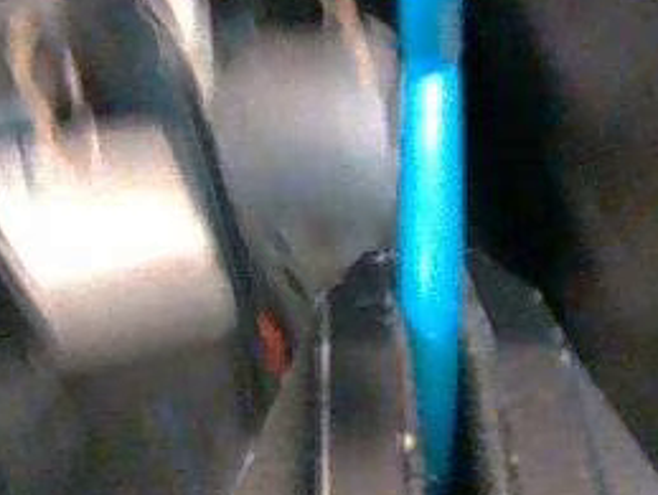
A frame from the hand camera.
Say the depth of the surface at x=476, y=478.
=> 0.081 m
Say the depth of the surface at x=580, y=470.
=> 0.076 m
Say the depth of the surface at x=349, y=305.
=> 0.090 m
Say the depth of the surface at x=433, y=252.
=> 0.090 m
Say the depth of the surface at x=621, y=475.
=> 0.076 m
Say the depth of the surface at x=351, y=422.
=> 0.079 m
